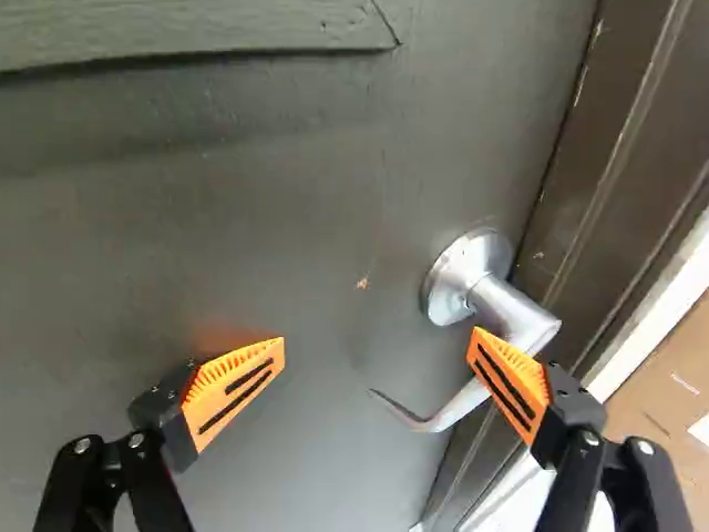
Which sits in front relative to the camera, pixel (x=237, y=326) or pixel (x=649, y=479)? Pixel (x=649, y=479).
Is pixel (x=137, y=474) out past 6cm from the camera? (Y/N) Y.
Tell me the distance from the viewpoint to pixel (x=63, y=215). 8.5cm.
How far off is pixel (x=147, y=431) from whoever took this picture? 10.0cm.
Calculate the distance from pixel (x=649, y=479) to pixel (x=149, y=494). 16.5cm.
If I'm looking through this camera, how far away is pixel (x=182, y=519)? 7.5cm.
